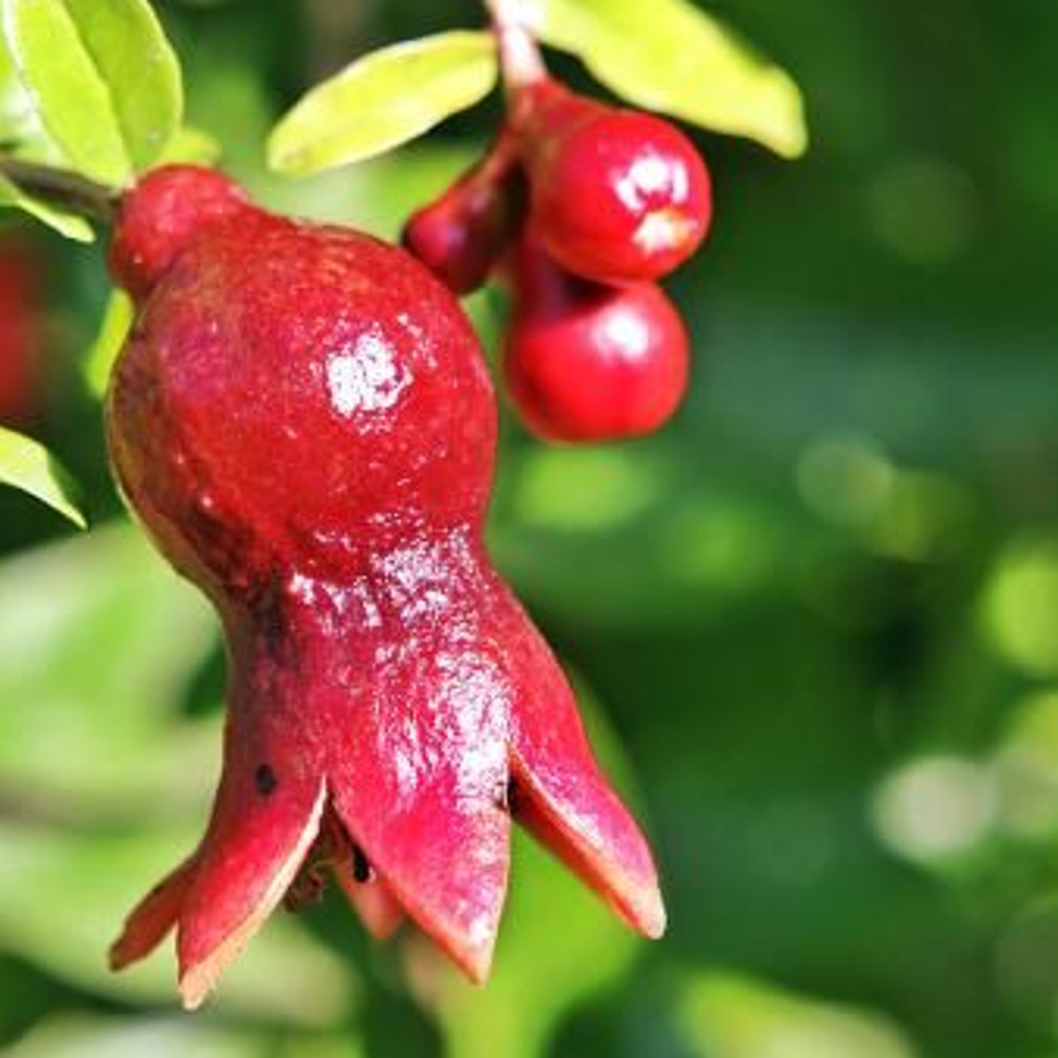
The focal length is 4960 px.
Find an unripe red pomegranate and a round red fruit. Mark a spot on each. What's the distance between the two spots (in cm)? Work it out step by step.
Unripe red pomegranate: pixel (339, 586), depth ~ 28.5 cm
Round red fruit: pixel (590, 352), depth ~ 30.4 cm
Gap across the image ~ 2.1 cm
Depth gap = 30.4 - 28.5 = 1.9 cm
Distance = sqrt(gap across the image**2 + depth gap**2) = sqrt(2.1**2 + 1.9**2) = 2.8 cm
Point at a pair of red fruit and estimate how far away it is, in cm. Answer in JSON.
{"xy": [577, 258], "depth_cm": 29.8}
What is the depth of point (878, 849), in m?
0.423
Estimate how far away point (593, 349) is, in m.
0.304
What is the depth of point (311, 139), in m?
0.304
